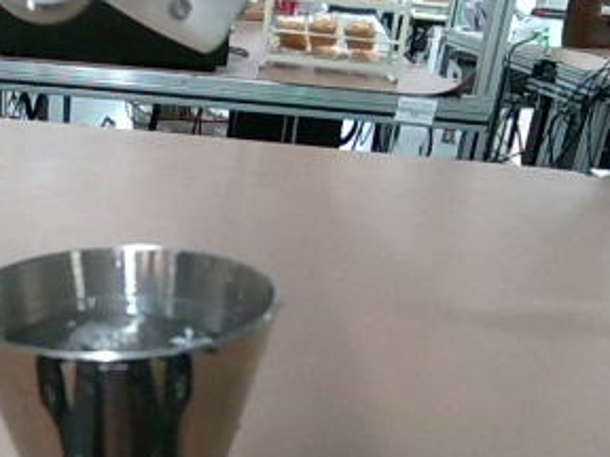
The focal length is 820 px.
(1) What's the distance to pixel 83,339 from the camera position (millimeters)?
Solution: about 128 millimetres
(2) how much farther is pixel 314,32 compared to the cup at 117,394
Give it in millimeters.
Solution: about 1855 millimetres
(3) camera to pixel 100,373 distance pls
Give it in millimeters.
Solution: about 95 millimetres
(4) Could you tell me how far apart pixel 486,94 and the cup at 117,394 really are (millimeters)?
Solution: about 1761 millimetres
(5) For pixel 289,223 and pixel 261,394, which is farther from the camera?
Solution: pixel 289,223
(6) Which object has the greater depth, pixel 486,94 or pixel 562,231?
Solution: pixel 486,94
